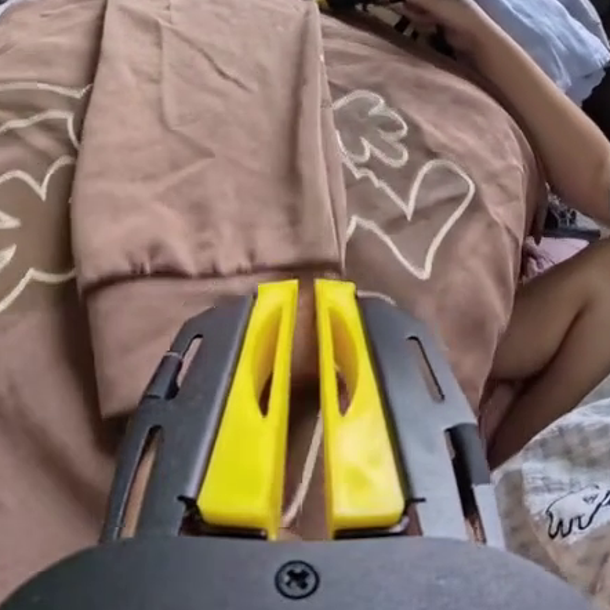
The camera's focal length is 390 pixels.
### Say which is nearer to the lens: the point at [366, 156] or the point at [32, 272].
The point at [32, 272].

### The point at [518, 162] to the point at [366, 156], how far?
192 millimeters.

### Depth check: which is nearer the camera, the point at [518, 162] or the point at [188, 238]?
The point at [188, 238].

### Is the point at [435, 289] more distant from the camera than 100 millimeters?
Yes.

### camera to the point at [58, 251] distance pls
217 millimeters.

